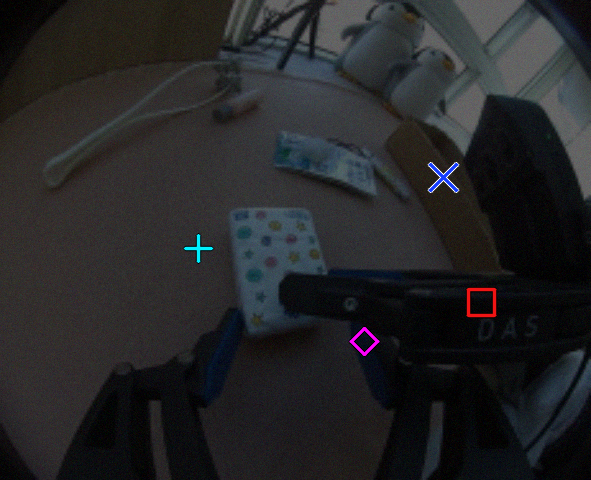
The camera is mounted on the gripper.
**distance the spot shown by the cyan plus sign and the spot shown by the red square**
14.6 cm

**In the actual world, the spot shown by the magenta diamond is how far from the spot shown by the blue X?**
25.0 cm

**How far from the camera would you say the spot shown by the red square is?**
4.2 cm

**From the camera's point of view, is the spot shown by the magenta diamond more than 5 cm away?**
yes

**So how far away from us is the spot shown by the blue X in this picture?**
23.4 cm

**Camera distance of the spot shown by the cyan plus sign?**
13.8 cm

